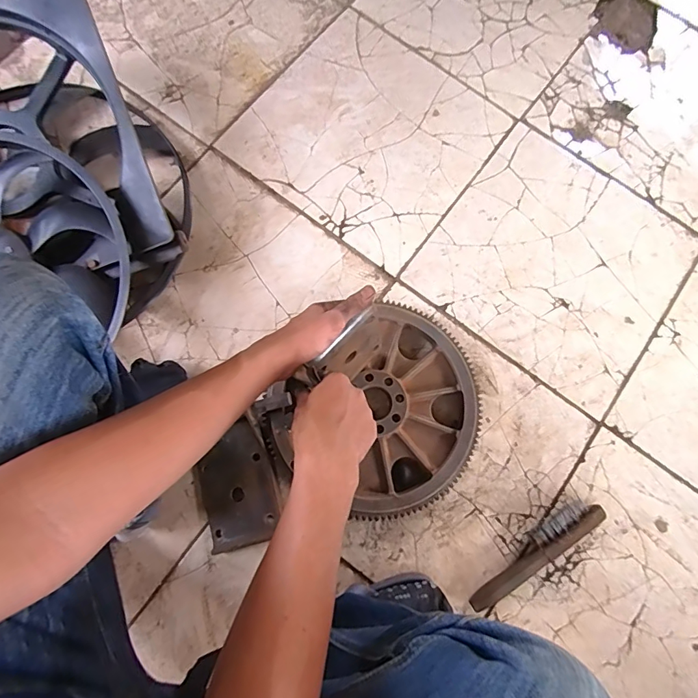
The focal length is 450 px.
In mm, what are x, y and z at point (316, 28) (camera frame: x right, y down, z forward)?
(-63, -616, 863)

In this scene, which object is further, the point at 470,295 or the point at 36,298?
the point at 470,295

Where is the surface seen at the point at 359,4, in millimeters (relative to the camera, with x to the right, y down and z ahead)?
(21, -673, 879)

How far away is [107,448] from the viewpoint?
11.23 inches

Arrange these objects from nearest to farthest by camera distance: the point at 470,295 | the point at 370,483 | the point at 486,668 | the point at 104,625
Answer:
1. the point at 486,668
2. the point at 104,625
3. the point at 370,483
4. the point at 470,295

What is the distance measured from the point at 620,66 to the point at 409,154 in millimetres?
466

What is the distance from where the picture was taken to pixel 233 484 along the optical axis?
65.5cm

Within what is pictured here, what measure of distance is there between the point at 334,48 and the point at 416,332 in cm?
57.4

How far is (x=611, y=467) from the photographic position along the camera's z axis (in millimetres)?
705

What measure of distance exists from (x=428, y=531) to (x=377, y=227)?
1.637ft

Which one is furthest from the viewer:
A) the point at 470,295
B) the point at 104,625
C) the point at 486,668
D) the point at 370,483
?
the point at 470,295

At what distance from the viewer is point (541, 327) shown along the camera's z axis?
74.9 cm

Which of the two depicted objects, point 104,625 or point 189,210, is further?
point 189,210

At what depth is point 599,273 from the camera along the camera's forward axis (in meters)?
0.78

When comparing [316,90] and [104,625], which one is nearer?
[104,625]

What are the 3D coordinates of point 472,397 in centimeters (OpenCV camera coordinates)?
(18.2, 7.2, 66.4)

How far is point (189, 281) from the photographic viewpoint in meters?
0.74

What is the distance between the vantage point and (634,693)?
2.082ft

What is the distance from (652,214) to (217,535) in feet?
2.97

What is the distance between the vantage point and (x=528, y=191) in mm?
807

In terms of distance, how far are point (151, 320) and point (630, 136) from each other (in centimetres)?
91.9

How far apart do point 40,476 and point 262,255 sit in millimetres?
550

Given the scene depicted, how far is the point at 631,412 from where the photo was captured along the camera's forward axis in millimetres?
721
